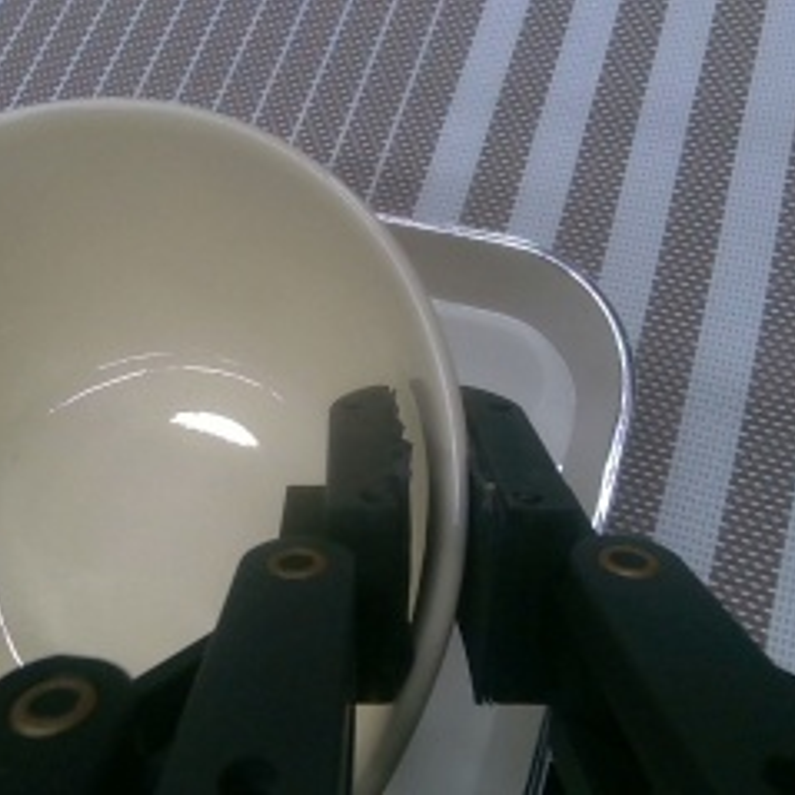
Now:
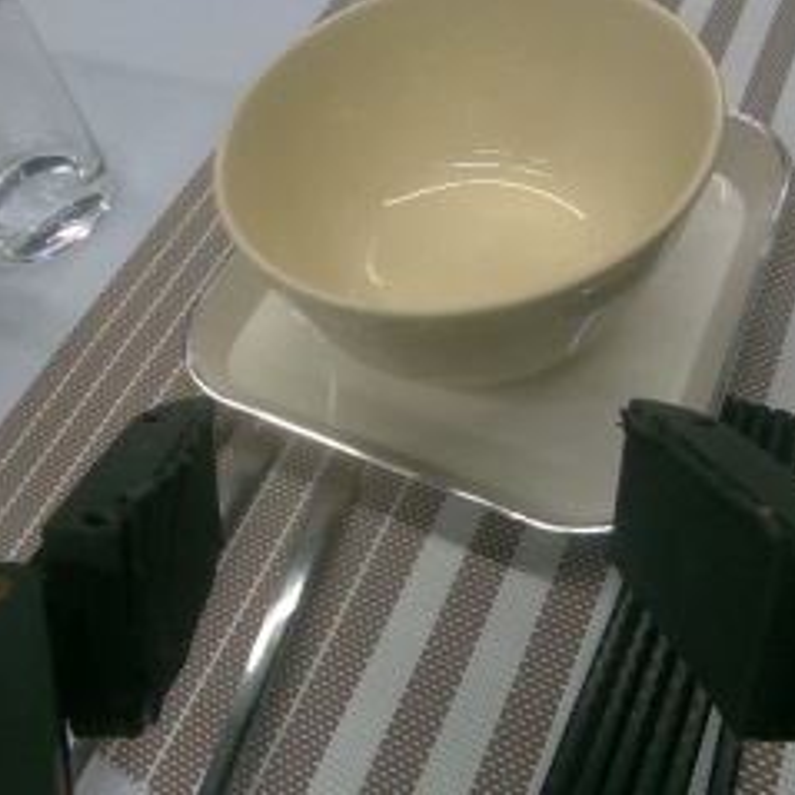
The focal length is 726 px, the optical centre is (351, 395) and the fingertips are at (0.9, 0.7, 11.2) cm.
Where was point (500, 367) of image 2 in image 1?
out of view
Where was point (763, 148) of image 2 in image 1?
[570, 287]
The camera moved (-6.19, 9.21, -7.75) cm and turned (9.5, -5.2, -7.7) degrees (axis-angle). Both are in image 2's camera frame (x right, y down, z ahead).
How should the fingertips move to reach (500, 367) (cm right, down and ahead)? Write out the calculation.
Same point in image 1: out of view, so can't triangulate
Estimated depth ~ 17.5 cm
Right of the camera = (x - centre x) * depth / focal length = (500 - 351) * 17.5 / 726 = 3.6 cm
Down from the camera = (y - centre y) * depth / focal length = (367 - 395) * 17.5 / 726 = -0.7 cm
From the fingertips = (right, down, depth) - fingertips = (3.6, -0.7, 17.5) - (0.9, 0.7, 11.2) = (2.7, -1.4, 6.3) cm
If I closed now, would that point be between the fingertips? no
